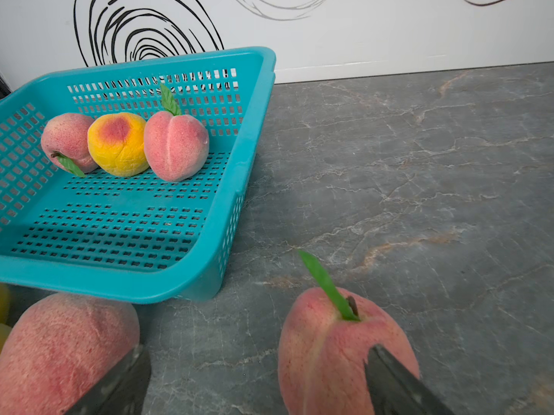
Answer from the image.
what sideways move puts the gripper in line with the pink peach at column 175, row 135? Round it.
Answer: 9 cm to the left
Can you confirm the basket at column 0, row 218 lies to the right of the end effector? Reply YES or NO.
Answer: NO
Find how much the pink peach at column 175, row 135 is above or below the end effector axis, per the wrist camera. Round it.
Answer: 1 cm up
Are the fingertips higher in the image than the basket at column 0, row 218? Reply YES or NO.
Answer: NO
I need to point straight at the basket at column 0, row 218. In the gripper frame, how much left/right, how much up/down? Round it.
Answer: 31 cm to the left, then 8 cm down
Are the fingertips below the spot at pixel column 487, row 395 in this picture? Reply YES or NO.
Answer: NO
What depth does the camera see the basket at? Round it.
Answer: 30 cm
